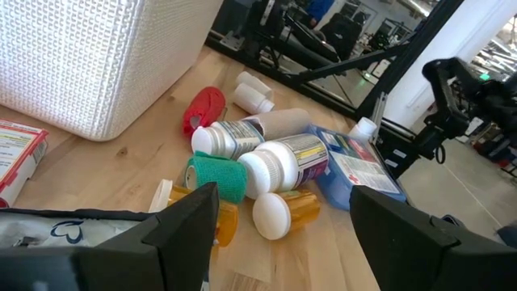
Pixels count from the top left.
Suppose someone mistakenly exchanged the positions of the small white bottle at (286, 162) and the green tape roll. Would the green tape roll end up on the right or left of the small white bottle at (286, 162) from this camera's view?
right
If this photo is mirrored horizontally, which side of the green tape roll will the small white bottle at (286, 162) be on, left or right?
left
